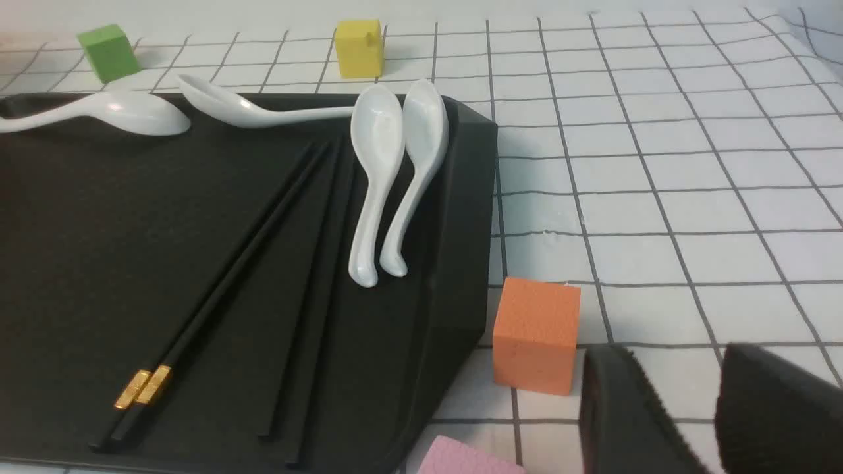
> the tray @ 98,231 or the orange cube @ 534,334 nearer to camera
That's the orange cube.
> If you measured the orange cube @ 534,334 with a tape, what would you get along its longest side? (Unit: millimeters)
Around 48 mm long.
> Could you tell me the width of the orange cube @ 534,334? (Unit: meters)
I'd put it at 0.033 m.
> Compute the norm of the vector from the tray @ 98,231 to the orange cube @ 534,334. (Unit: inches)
Close to 10.7 in.
